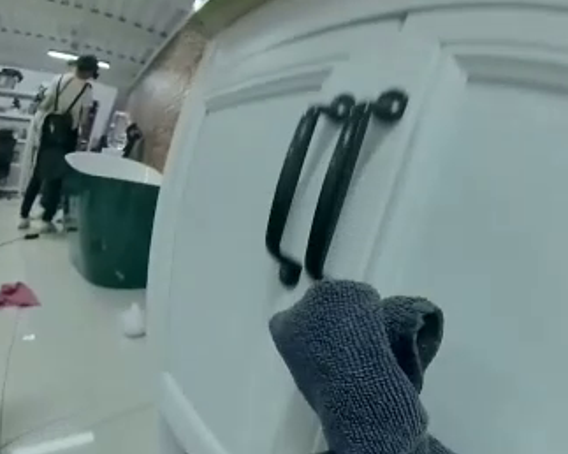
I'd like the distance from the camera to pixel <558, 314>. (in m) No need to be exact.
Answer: Roughly 0.06 meters
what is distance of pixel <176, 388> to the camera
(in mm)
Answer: Roughly 330 millimeters
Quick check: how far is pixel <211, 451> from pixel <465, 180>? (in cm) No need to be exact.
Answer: Roughly 35 centimeters
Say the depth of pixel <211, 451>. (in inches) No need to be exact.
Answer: Roughly 10 inches
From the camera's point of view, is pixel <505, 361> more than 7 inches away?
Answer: No
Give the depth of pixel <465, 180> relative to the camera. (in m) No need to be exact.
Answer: Roughly 0.10 meters
